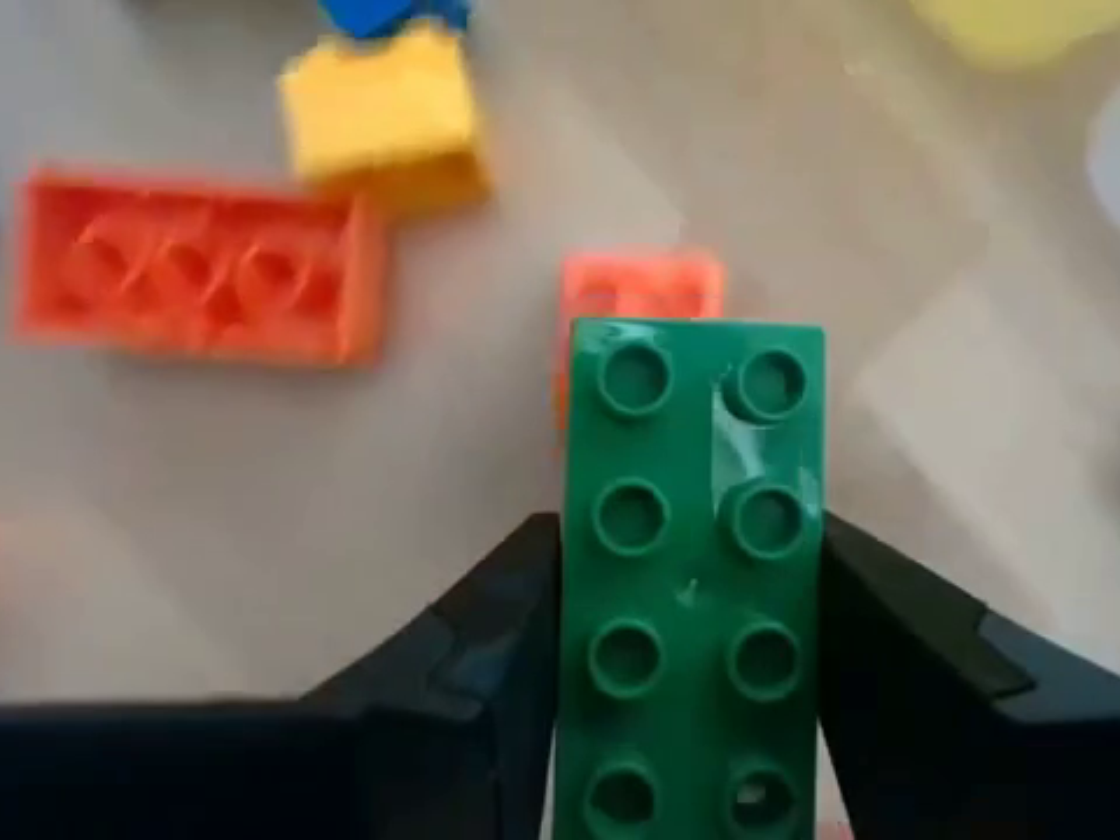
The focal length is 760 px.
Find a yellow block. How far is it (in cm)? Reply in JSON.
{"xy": [379, 103], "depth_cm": 13.3}
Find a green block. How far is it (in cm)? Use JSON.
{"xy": [687, 766], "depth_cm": 8.7}
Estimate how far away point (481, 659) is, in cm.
6.2
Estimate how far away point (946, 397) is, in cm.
16.8
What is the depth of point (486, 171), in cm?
16.2
